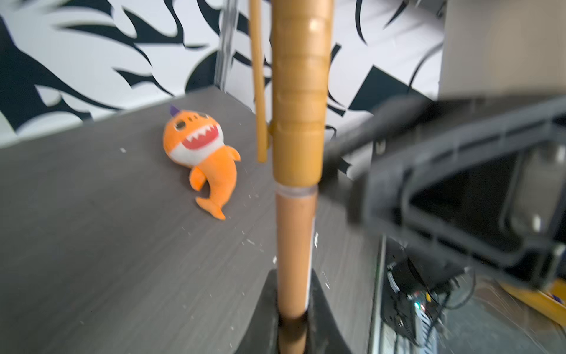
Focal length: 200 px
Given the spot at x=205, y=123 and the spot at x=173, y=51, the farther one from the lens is the spot at x=173, y=51.
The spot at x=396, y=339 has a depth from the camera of 37.2 cm.
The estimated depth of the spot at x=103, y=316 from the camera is 25.5 cm.
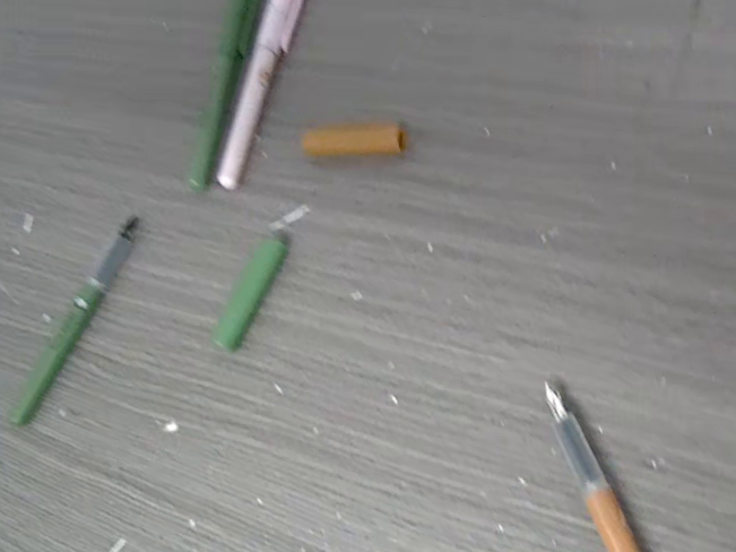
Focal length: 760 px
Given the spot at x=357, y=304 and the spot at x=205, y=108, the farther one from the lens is the spot at x=205, y=108.
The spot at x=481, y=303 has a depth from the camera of 35.1 cm.
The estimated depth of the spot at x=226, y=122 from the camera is 45.2 cm.
